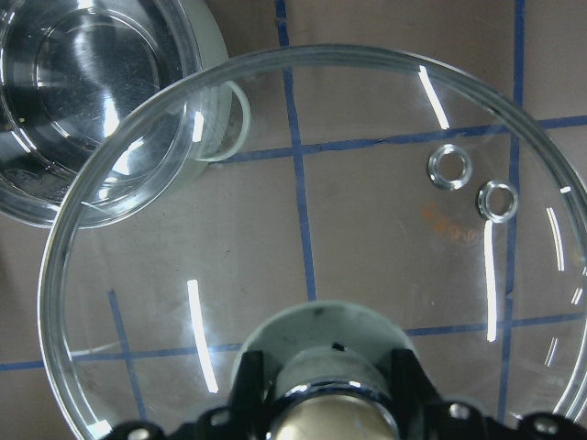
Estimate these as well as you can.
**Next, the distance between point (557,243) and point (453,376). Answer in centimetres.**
I get 20 cm.

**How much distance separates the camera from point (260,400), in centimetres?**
Depth: 13 cm.

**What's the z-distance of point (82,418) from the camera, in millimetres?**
Approximately 193 mm.

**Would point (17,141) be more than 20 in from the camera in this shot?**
No.

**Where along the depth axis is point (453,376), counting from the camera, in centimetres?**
Looks like 53 cm.

